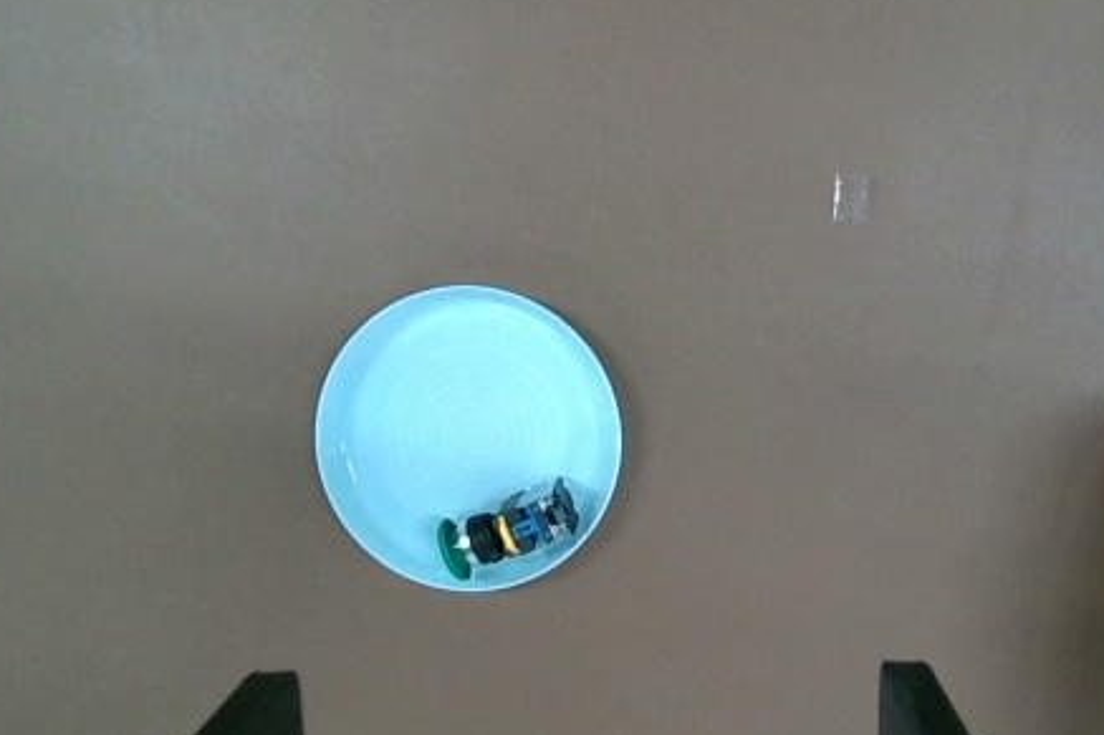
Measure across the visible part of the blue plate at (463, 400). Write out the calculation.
Physical size ≈ 18.3 cm
Edges: (317, 438), (620, 438)
Size in the image = 620 - 317 = 303 px
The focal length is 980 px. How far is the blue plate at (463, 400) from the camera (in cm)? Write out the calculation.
Distance from the camera = focal length · physical size / size in the image = 980 · 18.3 / 303 = 59.2 cm
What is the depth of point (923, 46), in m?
0.579
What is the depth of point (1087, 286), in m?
0.582
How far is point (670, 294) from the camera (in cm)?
59.3
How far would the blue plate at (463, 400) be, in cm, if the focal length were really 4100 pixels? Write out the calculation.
Distance from the camera = focal length · physical size / size in the image = 4100 · 18.3 / 303 = 247.6 cm
